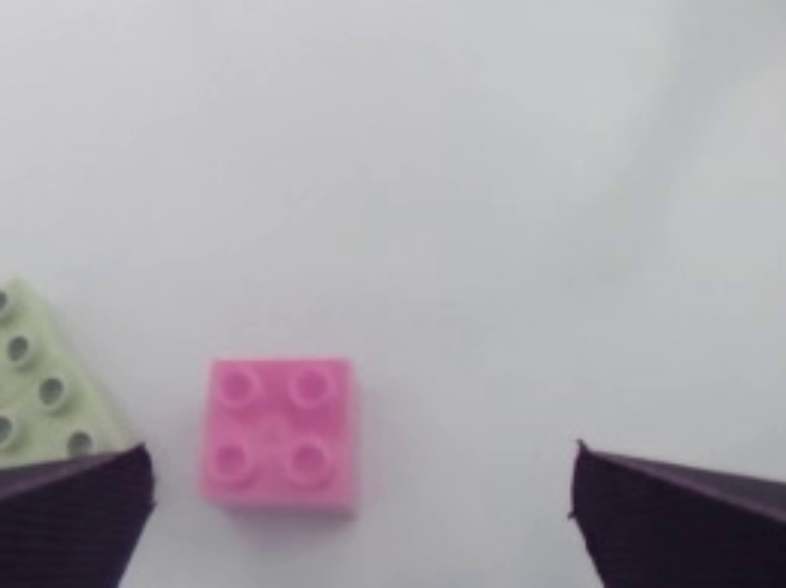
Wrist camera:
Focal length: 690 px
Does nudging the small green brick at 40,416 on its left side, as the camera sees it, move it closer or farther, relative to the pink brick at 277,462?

closer

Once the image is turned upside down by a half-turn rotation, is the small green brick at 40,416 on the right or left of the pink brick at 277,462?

right

